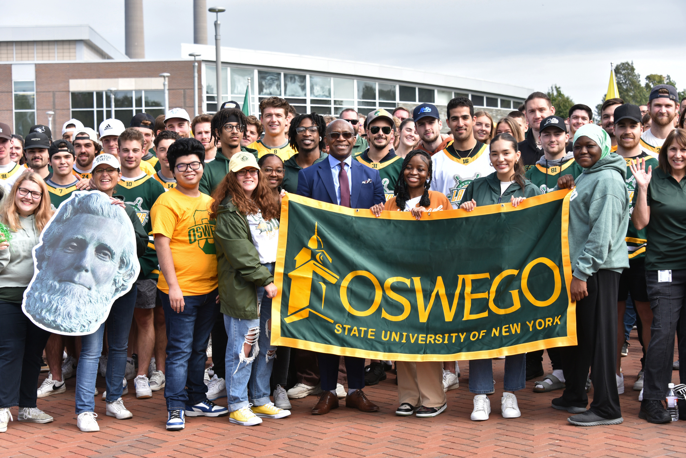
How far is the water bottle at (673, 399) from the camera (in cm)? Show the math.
Edge pixels: (670, 383), (673, 421)
Actual size ≈ 31.9 cm
Size in the image = sqrt((673 - 670)^2 + (421 - 383)^2) = 38 px
Focal length ≈ 690 px
Depth = focal length * actual size / size in the image = 690 * 31.9 / 38 = 579.2 cm
